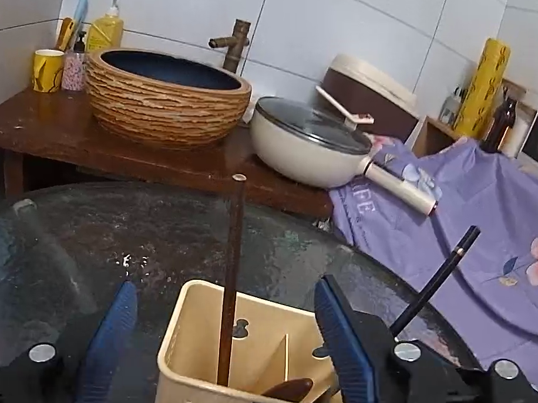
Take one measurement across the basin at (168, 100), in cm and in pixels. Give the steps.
Real span ≈ 34.5 cm
Edge pixels: (84, 85), (242, 116)
Span in pixels = √((242 − 84)² + (116 − 85)²) = 161 px
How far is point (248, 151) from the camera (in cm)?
86.3
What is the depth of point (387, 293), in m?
0.52
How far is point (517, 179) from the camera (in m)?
0.73
